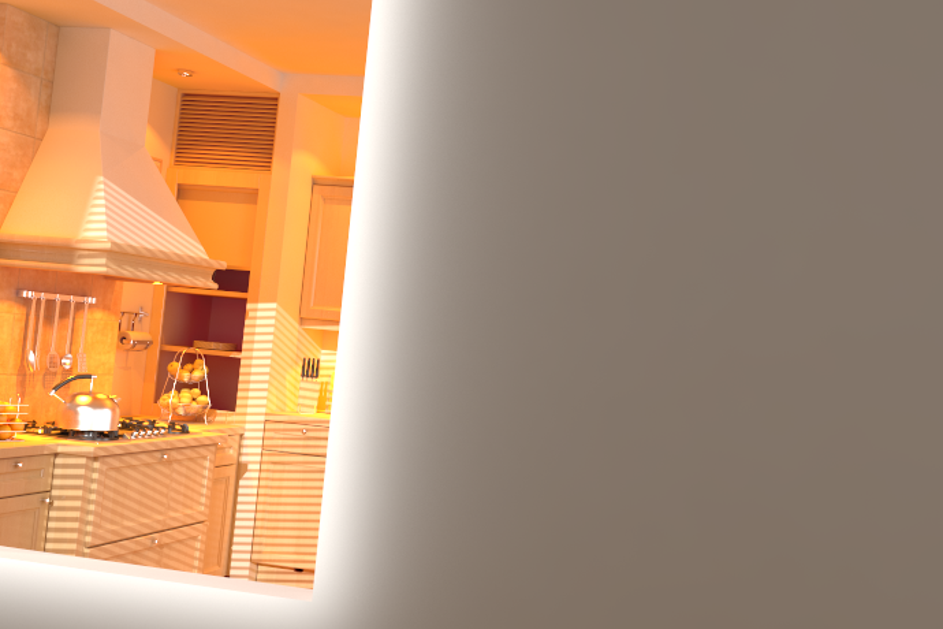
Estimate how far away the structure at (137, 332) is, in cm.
606.7
